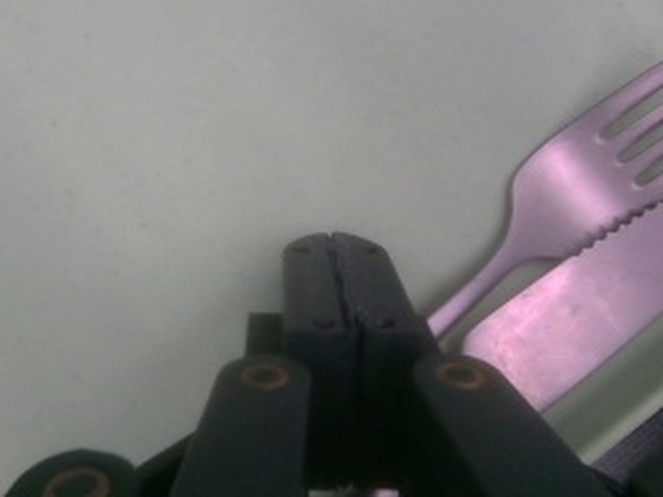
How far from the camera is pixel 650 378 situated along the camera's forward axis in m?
0.113

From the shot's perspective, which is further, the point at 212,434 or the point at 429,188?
the point at 429,188

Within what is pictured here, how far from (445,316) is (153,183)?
61 mm

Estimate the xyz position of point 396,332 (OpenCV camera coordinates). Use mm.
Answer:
(8, 11, 76)

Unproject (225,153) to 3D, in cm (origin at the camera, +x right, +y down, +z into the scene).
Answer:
(-2.0, -1.8, 10.9)

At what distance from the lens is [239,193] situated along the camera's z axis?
109 mm

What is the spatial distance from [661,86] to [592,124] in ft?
0.059

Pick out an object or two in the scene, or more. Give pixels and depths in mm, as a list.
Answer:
- silver metal fork (605, 175): 122 mm

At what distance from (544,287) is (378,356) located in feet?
0.170

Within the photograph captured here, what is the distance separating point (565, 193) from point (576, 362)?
0.033 metres

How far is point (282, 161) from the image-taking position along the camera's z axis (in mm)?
111

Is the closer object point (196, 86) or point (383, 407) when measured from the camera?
point (383, 407)

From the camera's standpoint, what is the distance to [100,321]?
10.4 cm

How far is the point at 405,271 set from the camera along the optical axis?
4.53 inches

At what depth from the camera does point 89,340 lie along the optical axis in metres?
0.103

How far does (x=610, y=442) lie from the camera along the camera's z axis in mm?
109

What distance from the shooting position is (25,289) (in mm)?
101

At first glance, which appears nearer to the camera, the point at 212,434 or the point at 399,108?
the point at 212,434
